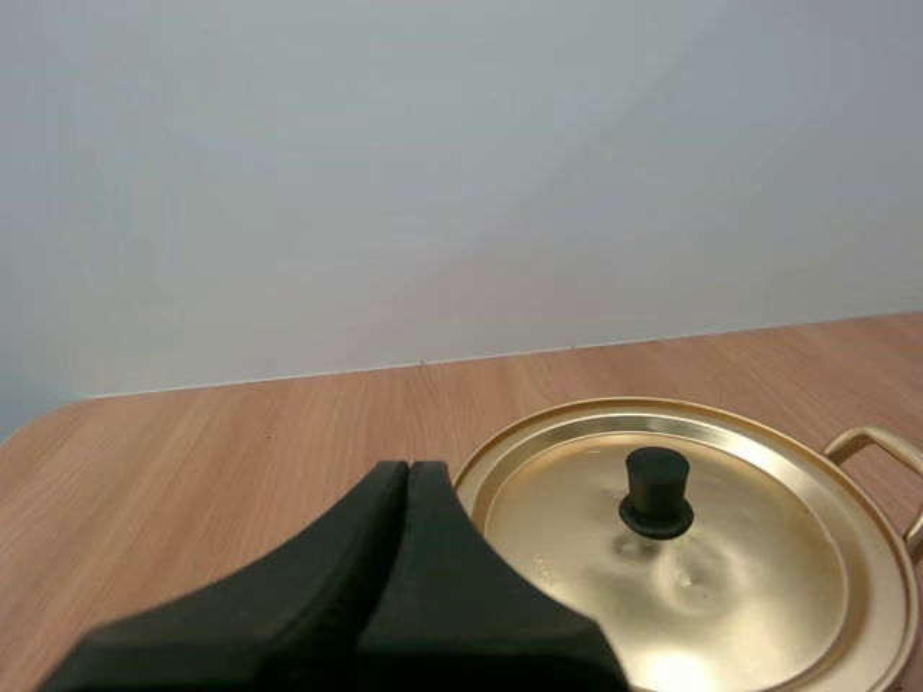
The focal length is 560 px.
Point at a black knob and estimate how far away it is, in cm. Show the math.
Position in the image: (658, 490)
Edge pixels: (656, 447), (656, 539)
Size in pixels = 539 − 447 = 92 px
True size ≈ 3.4 cm
Distance = focal length × true size ÷ size in pixels = 560 × 3.4 ÷ 92 = 20.7 cm
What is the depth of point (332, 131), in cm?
41.0
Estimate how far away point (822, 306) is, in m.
0.52
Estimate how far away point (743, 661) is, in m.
0.17
